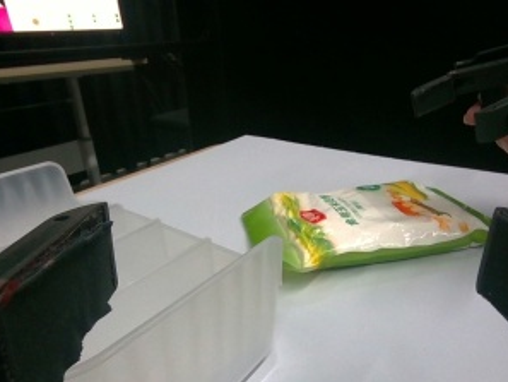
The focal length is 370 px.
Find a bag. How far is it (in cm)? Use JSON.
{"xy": [361, 223], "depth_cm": 32.8}
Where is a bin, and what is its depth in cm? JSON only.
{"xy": [182, 326], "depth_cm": 14.7}
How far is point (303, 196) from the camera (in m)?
0.39
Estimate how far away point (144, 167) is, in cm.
260.0
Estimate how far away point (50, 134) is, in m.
1.92
